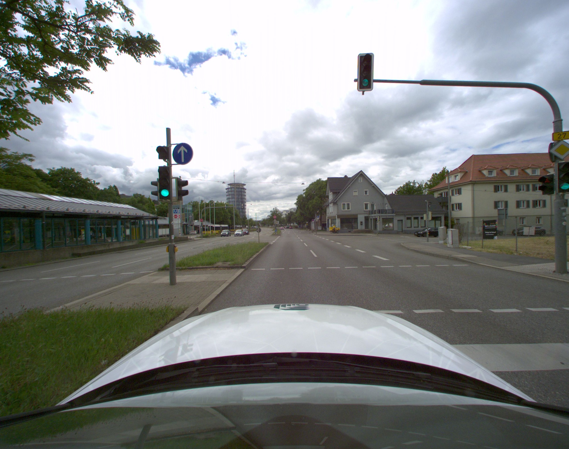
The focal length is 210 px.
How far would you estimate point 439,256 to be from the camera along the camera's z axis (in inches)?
409

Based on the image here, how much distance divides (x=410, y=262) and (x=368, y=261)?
1585 mm

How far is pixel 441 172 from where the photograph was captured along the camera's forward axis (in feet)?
170

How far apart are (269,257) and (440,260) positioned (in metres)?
7.79

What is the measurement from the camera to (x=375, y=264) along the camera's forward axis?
8.51m

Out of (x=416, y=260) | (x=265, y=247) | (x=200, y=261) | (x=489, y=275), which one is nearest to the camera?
(x=489, y=275)

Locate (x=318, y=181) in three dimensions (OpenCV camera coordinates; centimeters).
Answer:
(843, -1175, 6059)

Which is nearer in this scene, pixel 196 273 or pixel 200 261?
pixel 196 273

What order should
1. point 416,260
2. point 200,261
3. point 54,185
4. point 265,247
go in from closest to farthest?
point 200,261 < point 416,260 < point 265,247 < point 54,185

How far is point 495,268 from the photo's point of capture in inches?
291

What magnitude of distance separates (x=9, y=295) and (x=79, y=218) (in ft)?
46.1

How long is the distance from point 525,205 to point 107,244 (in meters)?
60.9

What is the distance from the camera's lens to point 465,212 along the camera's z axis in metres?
39.3

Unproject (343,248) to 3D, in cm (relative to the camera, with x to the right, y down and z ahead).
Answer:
(372, 173, 1452)

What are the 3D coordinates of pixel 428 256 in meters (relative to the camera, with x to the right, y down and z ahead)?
(6.86, 1.63, 10.46)

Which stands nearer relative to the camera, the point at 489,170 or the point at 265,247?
the point at 265,247

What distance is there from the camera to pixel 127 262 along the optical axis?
440 inches

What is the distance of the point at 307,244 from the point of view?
18337 mm

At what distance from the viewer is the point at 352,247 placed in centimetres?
1497

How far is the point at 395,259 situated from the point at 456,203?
42248 millimetres

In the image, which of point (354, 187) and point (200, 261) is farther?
point (354, 187)

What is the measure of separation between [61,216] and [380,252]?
2312 centimetres

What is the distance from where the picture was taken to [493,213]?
37.5 meters
